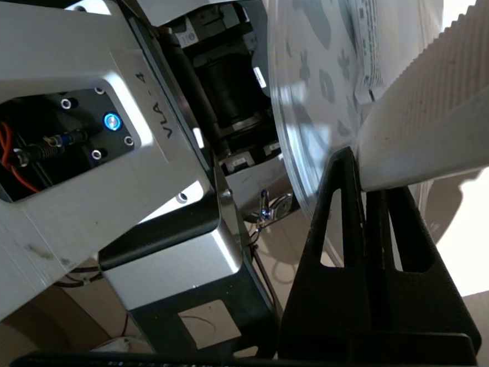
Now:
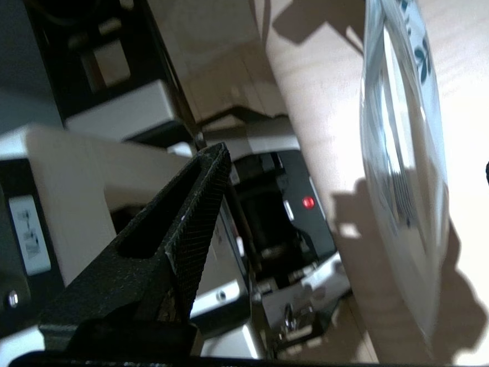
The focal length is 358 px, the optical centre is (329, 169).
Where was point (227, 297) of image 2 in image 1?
[189, 200]
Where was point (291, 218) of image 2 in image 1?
[263, 86]
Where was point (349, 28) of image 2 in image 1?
out of view
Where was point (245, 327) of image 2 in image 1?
[215, 232]
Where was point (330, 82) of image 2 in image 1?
out of view
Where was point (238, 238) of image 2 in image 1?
[195, 126]
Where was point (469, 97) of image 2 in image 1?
out of view
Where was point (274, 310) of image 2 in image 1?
[251, 186]
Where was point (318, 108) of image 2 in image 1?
out of view
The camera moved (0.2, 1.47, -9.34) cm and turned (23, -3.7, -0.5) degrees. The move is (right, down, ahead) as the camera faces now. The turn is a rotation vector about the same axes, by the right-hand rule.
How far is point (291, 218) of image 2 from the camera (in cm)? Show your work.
In image 1: (263, 86)
Lens distortion: small
Without the rotation = (263, 86) rotated by (-23, 3.7, 0.5) degrees = (288, 231)
Parallax in y = 231 − 218 = 13 px
Pixels from centre = 231 − 169 = 62 px
Depth = (focal length × move down − pixels from centre × move ahead) ÷ parallax = (358 × 1.47 − 62 × (-9.34)) ÷ 13 = (526.26 − (-579.08)) ÷ 13 = 1105.34 ÷ 13 = 85.0 cm
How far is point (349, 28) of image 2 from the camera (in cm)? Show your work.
In image 1: out of view, so can't triangulate
Depth by eye ≈ 32.0 cm
